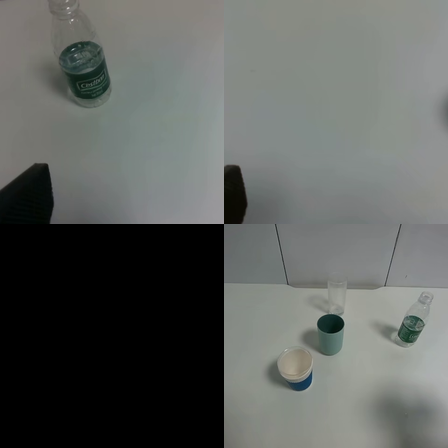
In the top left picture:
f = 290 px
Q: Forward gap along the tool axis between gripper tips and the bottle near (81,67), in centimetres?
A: 23.2 cm
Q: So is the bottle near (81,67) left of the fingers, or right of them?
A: left
